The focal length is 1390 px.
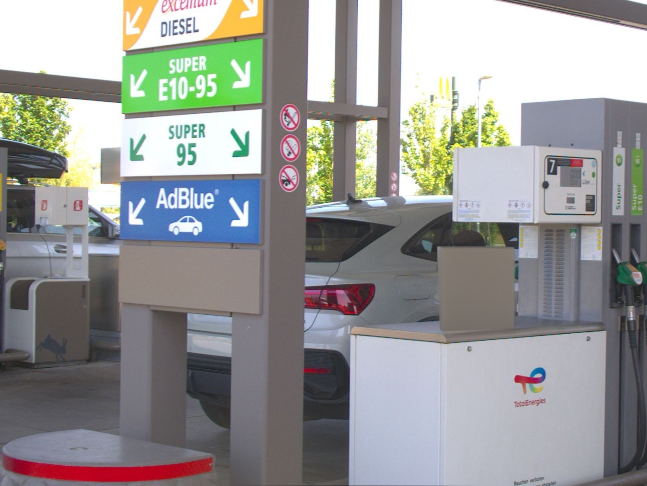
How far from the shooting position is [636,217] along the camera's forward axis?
685 centimetres

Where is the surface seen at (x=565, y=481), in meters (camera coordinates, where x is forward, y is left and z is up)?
(6.46, -1.13, -1.11)

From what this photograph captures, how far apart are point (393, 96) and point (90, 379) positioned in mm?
5451

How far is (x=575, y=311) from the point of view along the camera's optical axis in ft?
22.6

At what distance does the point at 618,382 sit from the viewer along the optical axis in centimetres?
674

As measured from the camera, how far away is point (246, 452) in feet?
16.4

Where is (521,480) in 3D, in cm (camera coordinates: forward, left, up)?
(626, -90, -107)

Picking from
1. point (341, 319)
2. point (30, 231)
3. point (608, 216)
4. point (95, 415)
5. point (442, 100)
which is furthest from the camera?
point (442, 100)

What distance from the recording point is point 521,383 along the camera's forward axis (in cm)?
622

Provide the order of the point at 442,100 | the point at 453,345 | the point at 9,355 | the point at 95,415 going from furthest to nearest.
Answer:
the point at 442,100 → the point at 9,355 → the point at 95,415 → the point at 453,345

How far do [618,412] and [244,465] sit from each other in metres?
2.38

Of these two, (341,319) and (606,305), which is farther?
(341,319)

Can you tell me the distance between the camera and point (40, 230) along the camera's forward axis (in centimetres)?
1447

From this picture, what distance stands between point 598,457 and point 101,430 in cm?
396

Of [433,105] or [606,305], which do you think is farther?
[433,105]

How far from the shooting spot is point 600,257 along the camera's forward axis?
6813 mm

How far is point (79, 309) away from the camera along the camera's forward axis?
12.9 m

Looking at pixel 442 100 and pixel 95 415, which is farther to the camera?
pixel 442 100

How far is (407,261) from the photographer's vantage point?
8.05m

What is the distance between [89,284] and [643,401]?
23.7ft

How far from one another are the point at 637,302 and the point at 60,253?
883cm

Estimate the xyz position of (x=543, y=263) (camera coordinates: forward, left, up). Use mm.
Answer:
(7072, -1126, -101)

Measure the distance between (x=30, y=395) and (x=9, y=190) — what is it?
2.25 meters
